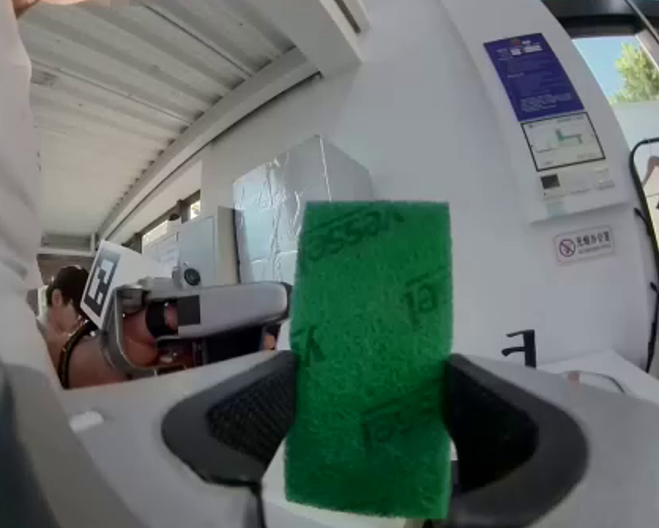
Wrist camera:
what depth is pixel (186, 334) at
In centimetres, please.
About 14.7 cm
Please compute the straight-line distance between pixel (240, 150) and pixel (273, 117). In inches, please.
About 14.1 in
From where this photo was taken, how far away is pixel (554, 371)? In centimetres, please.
About 57.6 cm
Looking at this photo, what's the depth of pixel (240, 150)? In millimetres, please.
About 1581 mm
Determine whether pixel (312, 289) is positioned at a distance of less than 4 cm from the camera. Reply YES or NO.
NO
